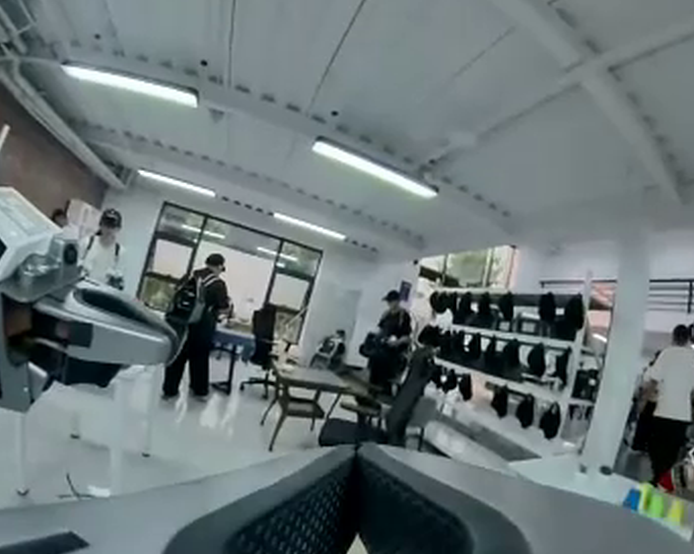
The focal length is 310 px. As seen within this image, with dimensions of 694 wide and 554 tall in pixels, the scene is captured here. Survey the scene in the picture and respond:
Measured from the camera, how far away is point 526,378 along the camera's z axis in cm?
237.4

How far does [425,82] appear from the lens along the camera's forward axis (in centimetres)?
188.2

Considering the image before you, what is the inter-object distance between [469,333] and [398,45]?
2.600m

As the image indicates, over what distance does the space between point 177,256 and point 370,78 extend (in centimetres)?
399.2

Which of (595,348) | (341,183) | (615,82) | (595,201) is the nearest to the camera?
(615,82)

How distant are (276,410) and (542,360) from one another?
2.789 metres

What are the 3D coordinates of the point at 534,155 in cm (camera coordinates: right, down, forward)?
(154.5, -103.4, 221.7)

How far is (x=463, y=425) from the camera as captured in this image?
3.501 meters

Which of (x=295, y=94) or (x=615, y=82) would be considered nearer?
(x=615, y=82)

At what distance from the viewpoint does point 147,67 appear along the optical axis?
2205 millimetres

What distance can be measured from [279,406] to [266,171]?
10.100 ft

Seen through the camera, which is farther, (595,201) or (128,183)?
(128,183)

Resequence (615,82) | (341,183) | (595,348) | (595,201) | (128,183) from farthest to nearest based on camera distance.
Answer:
(128,183) > (341,183) > (595,201) > (595,348) > (615,82)

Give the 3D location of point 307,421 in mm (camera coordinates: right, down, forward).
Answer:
(-452, 1593, 3195)

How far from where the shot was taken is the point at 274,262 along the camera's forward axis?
15.618ft

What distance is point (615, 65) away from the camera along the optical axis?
3.843 feet

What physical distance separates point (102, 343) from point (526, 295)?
288.7cm

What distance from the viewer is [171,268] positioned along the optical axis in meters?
4.560

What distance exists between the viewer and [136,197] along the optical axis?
4537 millimetres

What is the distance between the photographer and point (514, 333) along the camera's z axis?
2.446m

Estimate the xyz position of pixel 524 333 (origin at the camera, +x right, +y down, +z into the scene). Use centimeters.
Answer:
(153.6, 48.5, 238.9)

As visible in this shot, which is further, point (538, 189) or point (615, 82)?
point (538, 189)

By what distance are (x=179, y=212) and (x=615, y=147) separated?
5455mm
